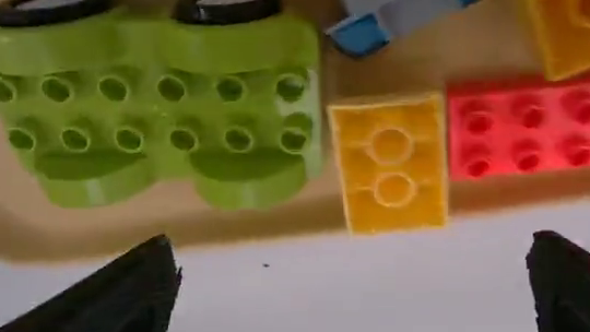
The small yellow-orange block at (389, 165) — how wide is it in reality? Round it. about 3 centimeters
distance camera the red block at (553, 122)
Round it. about 13 centimeters
